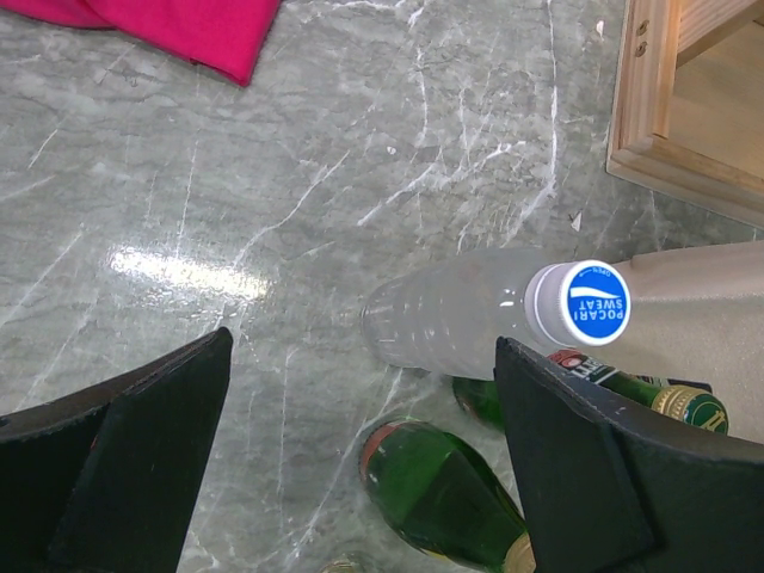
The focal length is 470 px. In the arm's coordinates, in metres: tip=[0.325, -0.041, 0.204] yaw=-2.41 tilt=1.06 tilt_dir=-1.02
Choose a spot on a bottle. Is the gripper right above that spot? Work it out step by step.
Bottle: at (436, 492)
Spot straight below the gripper: (291, 351)
Offset right in the image ≈ 0.063 m
Offset up in the image ≈ -0.071 m
Image right, in the arm's axes = (cos(yaw), sin(yaw)) = (cos(-2.41), sin(-2.41)) = (-0.744, -0.668)
Image up, in the arm's axes = (-sin(yaw), cos(yaw)) = (0.668, -0.744)
Move = offset right × image right + offset up × image up = 0.063 × (-0.744, -0.668) + (-0.071) × (0.668, -0.744) = (-0.094, 0.011) m
Target = tip + move = (0.325, -0.041) + (-0.094, 0.011) = (0.231, -0.030) m
Distance to move = √((-0.094)² + 0.011²) = 0.095 m
Lined up (within 0.02 m)? 0.095 ≥ 0.02, so no
